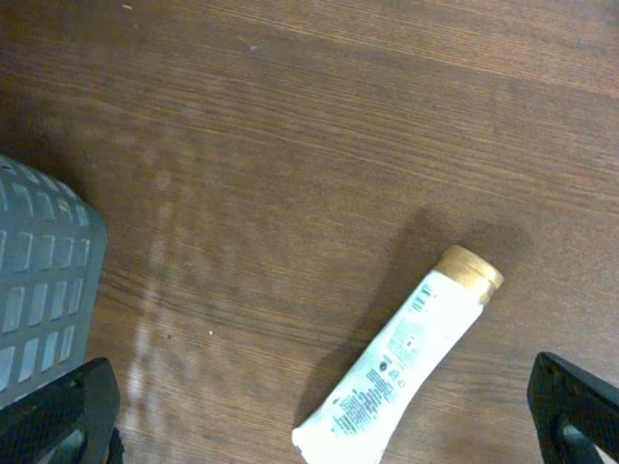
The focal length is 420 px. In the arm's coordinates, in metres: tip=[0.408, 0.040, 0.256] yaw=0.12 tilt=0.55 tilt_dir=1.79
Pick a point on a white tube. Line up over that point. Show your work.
White tube: pixel (343, 436)
Spot straight below the gripper: (342, 301)
Gap right in the picture ≈ 0.002 m
Gap up in the picture ≈ -0.098 m
Picture right, in the arm's axes = (cos(yaw), sin(yaw)) = (cos(0.12), sin(0.12)) = (0.993, 0.120)
Picture up, in the arm's axes = (-sin(yaw), cos(yaw)) = (-0.120, 0.993)
Move = gap right * picture right + gap up * picture up = 0.002 * (0.993, 0.120) + (-0.098) * (-0.120, 0.993) = (0.014, -0.097) m
Goal = tip + move = (0.408, 0.040) + (0.014, -0.097) = (0.422, -0.057) m
Distance to move = sqrt(0.014^2 + (-0.097)^2) = 0.098 m
Lined up to begin with (within 0.02 m)? 0.098 >= 0.02, so no
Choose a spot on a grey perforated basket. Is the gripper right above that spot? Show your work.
Grey perforated basket: pixel (8, 233)
Spot straight below the gripper: (342, 301)
Gap right in the picture ≈ -0.187 m
Gap up in the picture ≈ 0.045 m
Picture right, in the arm's axes = (cos(yaw), sin(yaw)) = (cos(0.12), sin(0.12)) = (0.993, 0.120)
Picture up, in the arm's axes = (-sin(yaw), cos(yaw)) = (-0.120, 0.993)
Move = gap right * picture right + gap up * picture up = -0.187 * (0.993, 0.120) + 0.045 * (-0.120, 0.993) = (-0.191, 0.022) m
Goal = tip + move = (0.408, 0.040) + (-0.191, 0.022) = (0.217, 0.062) m
Distance to move = sqrt((-0.191)^2 + 0.022^2) = 0.192 m
Lined up (within 0.02 m)? 0.192 >= 0.02, so no
